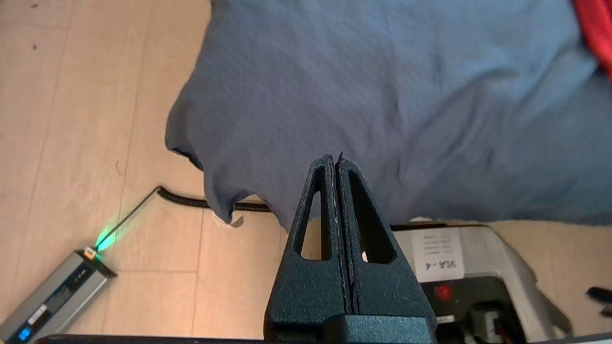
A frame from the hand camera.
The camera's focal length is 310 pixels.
Operator: Tell me which of the shirt near 595,33 and the surface at 514,258 is more distant from the lens.
Robot: surface at 514,258
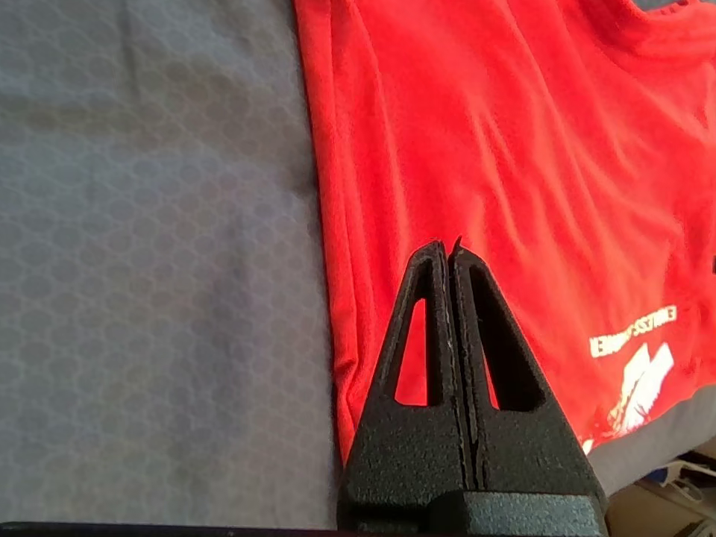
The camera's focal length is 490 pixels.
Operator: Tell me which of the surface at 424,49 and the red cloth near 521,148 is more distant from the lens.
Robot: red cloth near 521,148
